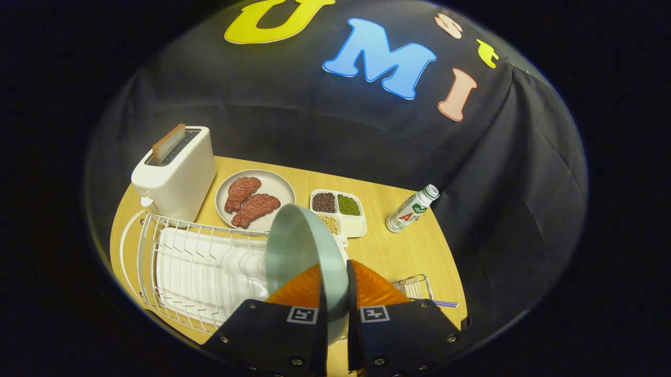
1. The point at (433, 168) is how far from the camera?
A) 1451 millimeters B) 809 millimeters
B)
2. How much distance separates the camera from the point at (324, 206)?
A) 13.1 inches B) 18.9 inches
B)
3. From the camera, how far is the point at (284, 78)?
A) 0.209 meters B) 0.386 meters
B)
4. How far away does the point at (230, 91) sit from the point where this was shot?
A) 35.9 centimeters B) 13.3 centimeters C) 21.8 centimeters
A)
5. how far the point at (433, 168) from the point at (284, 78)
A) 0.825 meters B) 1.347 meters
A)
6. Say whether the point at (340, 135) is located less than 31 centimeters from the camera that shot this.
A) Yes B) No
B)
